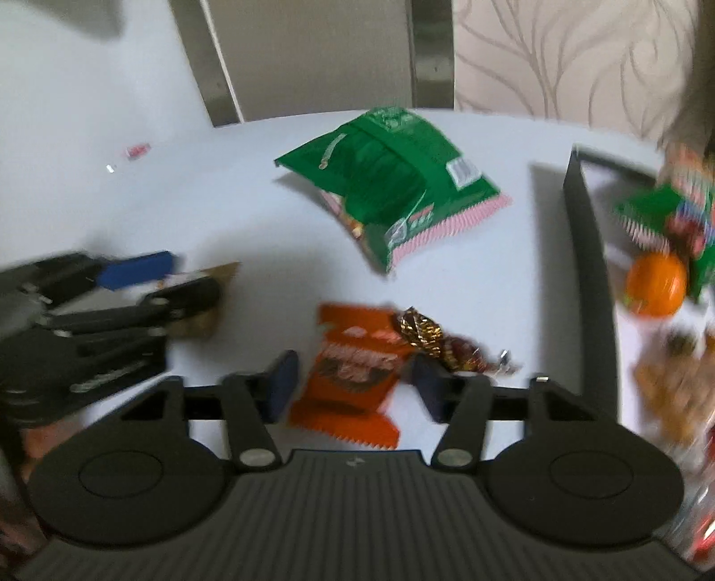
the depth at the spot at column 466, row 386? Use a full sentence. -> The distance between the lens and the spot at column 466, row 386 is 9.1 cm.
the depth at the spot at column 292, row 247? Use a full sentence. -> The distance between the lens and the spot at column 292, row 247 is 23.2 cm.
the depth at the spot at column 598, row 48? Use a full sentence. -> The distance between the lens and the spot at column 598, row 48 is 29.2 cm.
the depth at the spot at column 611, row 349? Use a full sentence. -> The distance between the lens and the spot at column 611, row 349 is 11.8 cm.
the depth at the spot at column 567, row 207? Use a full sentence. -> The distance between the lens and the spot at column 567, row 207 is 22.3 cm.
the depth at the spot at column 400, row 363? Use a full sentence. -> The distance between the lens and the spot at column 400, row 363 is 13.8 cm.
